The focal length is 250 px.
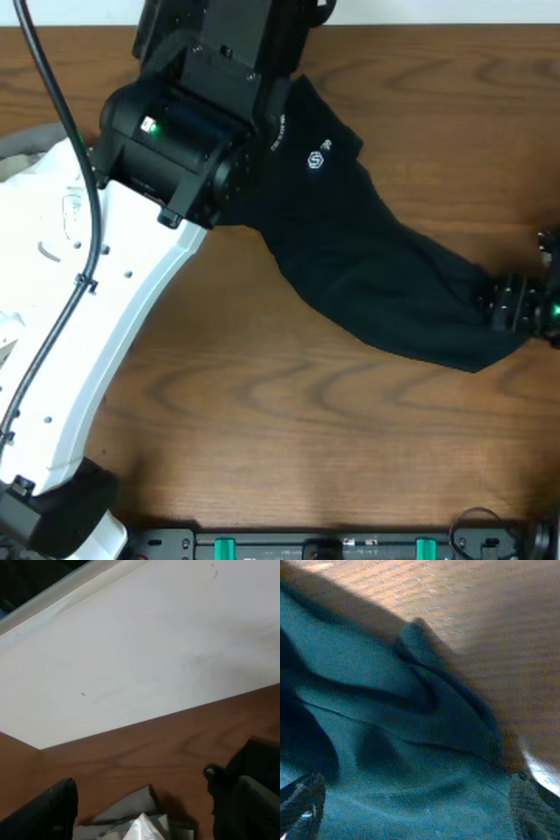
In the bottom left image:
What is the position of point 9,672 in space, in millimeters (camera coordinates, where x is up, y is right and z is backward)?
(57, -276, -552)

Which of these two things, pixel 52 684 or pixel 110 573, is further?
pixel 52 684

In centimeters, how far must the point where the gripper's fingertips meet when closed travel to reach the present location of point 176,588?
34.0

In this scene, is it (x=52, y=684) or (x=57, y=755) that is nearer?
(x=52, y=684)

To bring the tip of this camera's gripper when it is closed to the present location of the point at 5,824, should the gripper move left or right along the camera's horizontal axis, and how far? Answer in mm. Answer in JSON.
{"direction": "left", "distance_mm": 37}

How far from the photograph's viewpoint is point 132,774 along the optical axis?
610 mm

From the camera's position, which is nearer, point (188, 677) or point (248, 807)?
point (248, 807)

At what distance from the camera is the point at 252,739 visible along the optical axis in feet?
1.613

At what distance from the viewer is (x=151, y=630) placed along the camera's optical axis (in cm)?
43.3

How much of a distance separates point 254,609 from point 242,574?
0.065 meters

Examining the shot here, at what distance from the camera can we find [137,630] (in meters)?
0.436

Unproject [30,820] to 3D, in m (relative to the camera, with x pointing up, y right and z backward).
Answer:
(-0.031, -0.028, -0.065)

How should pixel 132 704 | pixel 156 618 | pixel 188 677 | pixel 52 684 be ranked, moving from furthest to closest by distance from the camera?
pixel 132 704 → pixel 52 684 → pixel 188 677 → pixel 156 618

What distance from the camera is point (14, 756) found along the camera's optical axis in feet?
2.617

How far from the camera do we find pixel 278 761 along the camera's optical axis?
0.442 metres

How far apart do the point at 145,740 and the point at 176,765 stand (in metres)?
0.116

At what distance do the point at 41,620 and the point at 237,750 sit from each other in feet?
1.434

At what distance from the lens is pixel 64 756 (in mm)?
786

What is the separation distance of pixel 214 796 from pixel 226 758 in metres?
0.077

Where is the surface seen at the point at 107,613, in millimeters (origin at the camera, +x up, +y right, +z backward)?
(140, -52, -412)

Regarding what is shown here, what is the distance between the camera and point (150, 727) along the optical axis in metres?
0.657

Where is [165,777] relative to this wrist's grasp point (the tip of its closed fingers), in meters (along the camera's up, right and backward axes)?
(-0.138, 0.052, -0.463)

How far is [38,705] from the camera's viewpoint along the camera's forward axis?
653 mm

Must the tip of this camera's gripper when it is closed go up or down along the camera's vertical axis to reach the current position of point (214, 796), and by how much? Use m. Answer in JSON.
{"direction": "down", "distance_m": 0.152}

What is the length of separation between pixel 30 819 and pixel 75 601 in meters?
0.389

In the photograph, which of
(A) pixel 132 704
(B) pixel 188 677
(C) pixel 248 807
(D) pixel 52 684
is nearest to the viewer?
(C) pixel 248 807

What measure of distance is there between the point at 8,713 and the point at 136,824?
0.463 m
